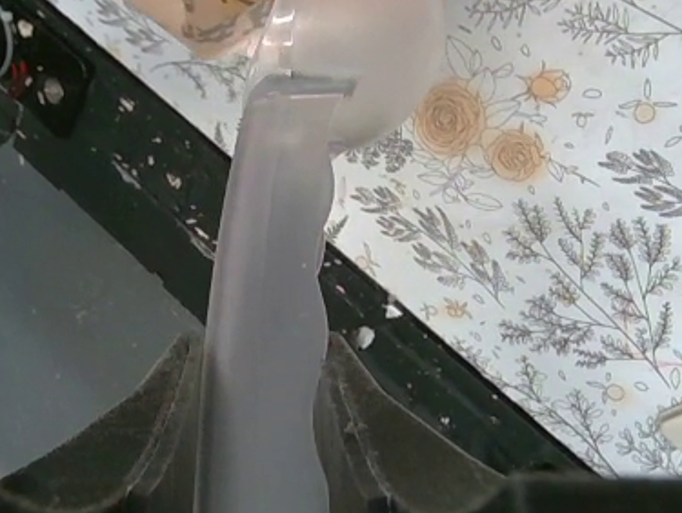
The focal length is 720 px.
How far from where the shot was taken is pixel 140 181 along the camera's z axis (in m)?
0.525

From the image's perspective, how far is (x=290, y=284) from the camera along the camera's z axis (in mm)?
136

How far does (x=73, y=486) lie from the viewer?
6.8 cm

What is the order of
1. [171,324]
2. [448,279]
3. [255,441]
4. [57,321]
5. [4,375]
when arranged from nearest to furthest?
[255,441], [448,279], [171,324], [57,321], [4,375]

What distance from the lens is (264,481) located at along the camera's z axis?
0.118 m

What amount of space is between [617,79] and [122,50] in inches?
12.84

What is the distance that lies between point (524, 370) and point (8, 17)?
0.458 metres

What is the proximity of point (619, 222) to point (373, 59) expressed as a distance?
250 mm

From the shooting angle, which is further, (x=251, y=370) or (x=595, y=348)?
(x=595, y=348)

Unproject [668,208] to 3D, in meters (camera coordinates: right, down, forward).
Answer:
(0.158, -0.023, 0.362)

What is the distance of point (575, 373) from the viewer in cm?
40.6

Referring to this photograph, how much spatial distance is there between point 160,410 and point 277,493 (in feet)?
0.102

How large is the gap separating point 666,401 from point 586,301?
65 millimetres

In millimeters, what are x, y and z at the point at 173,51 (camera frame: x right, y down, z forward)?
(-114, -139, 476)

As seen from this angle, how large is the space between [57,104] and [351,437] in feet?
1.706

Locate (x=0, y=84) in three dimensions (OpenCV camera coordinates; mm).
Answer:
(-280, -142, 563)

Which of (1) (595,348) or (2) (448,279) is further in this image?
(2) (448,279)

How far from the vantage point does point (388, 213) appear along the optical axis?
17.07 inches

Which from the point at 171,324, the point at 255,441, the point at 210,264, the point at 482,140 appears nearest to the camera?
the point at 255,441

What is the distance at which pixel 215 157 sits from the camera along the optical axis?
0.486m

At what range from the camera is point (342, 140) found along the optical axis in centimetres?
16.7

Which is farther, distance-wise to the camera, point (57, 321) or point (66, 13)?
point (57, 321)

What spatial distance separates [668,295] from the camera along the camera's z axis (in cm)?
37.3
